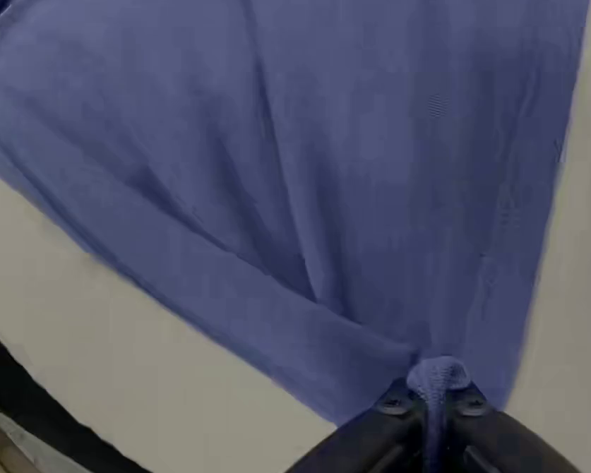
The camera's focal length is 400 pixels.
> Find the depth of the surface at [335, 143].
That's 11.6 centimeters.
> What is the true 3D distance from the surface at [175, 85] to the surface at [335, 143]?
That's roughly 7.1 centimeters.
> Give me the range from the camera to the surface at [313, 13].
Somewhere near 12.1 centimeters.
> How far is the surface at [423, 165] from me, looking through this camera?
Estimated at 10.6 centimeters.
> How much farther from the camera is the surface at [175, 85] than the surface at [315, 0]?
2.3 centimeters.
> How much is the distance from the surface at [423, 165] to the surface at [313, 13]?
Somewhere around 6.5 centimeters.
